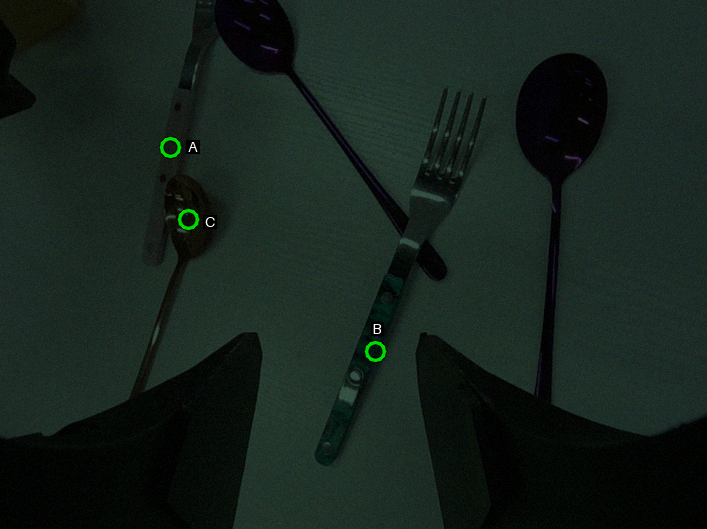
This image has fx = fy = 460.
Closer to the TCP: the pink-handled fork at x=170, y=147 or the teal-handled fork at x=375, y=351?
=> the teal-handled fork
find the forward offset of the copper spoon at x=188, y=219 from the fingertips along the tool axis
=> 12.2 cm
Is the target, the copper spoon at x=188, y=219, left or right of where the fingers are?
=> left
